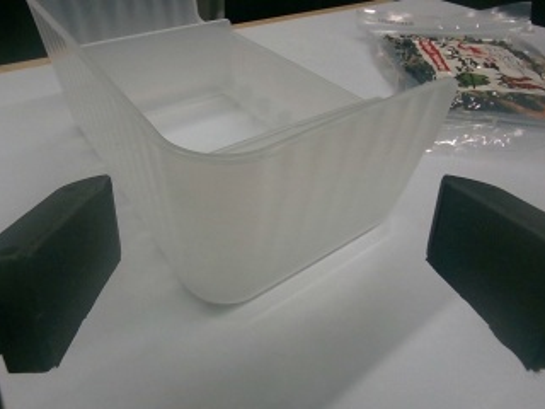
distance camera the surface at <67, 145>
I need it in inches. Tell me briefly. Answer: About 10.3 in.
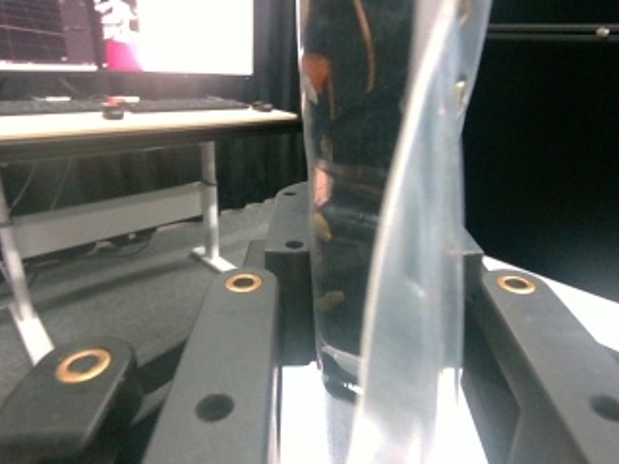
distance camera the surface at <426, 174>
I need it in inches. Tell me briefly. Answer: About 2.5 in.
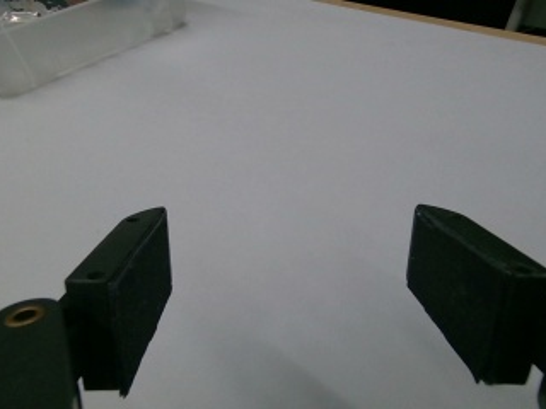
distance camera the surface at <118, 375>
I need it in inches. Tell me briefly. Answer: About 2.7 in.
